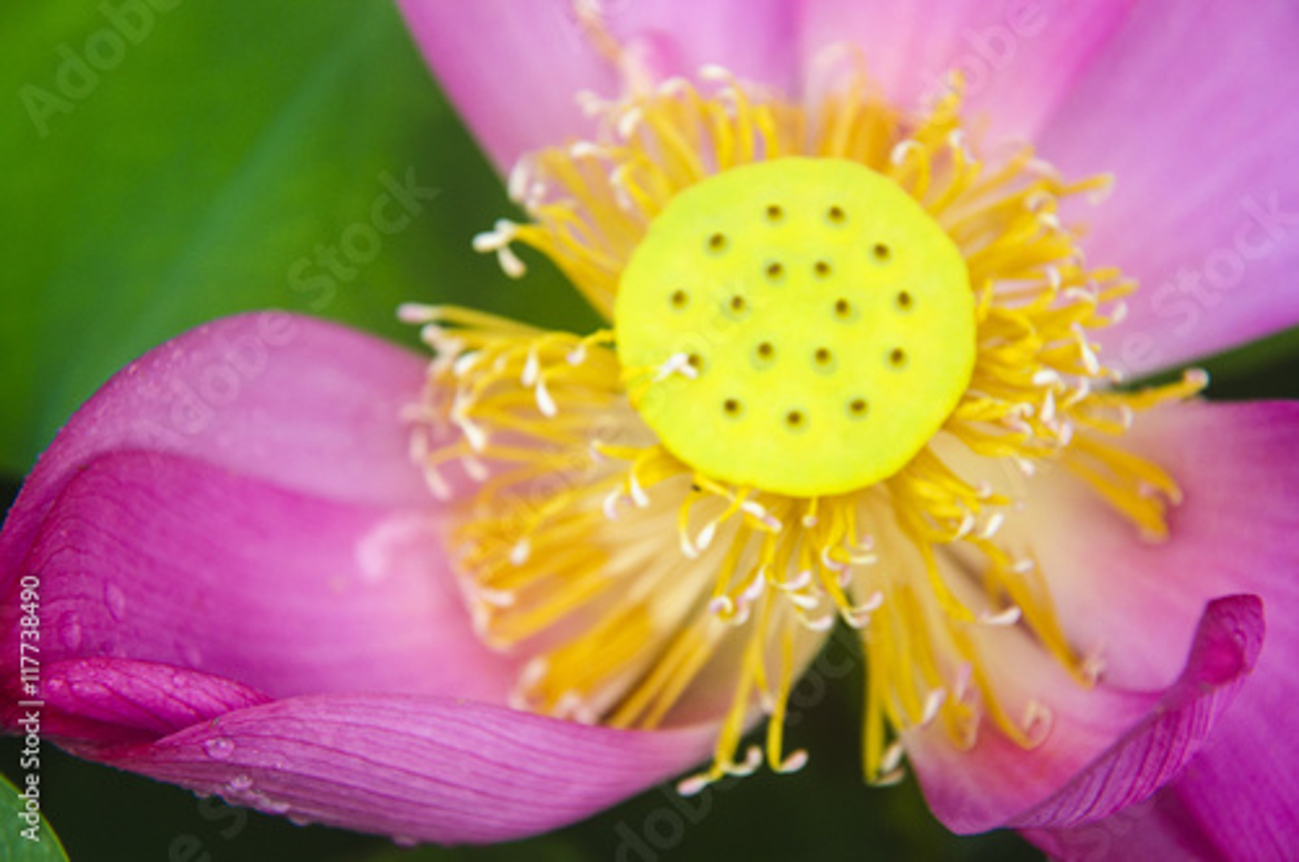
Q1. I'm curious how wide the yellow seed pod at (796,325) is.
A1. Just about 3 centimetres.

Q2. Camera distance of the yellow seed pod at (796,325)?
A2. 20 centimetres or so.

